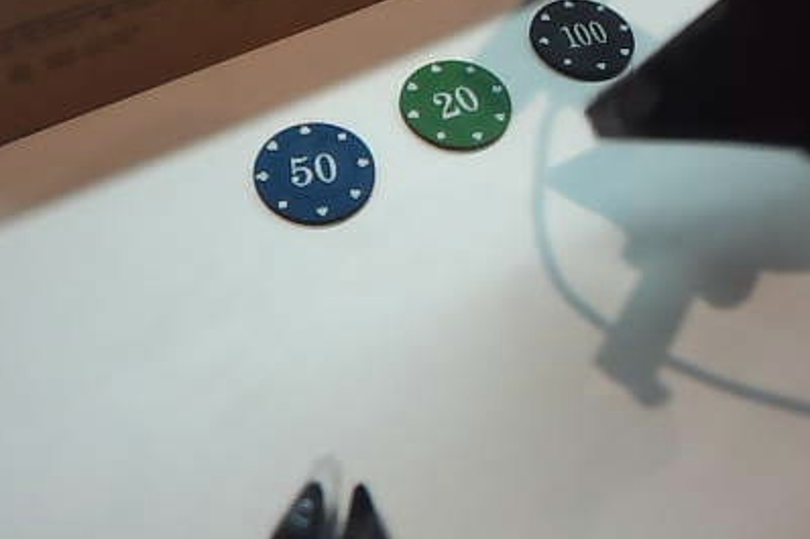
### In image pixels, stepping by dx = x of the blue chip at column 312, row 171 minus x of the green chip at column 456, row 108 moves you which way, left or right?
left

### Suppose the blue chip at column 312, row 171 and the green chip at column 456, row 108 swapped spots. In the image, which side of the blue chip at column 312, row 171 would the green chip at column 456, row 108 then be on: left or right?
left

